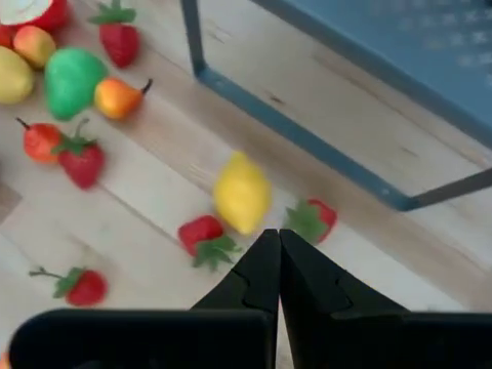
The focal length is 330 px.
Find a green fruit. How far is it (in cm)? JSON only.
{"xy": [75, 72], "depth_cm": 26.7}
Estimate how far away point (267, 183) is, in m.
0.248
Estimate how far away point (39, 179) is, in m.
0.267
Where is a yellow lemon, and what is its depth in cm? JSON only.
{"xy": [243, 188], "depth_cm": 23.8}
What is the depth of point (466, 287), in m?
0.266
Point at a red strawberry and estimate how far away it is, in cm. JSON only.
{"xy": [81, 158], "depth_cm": 24.5}
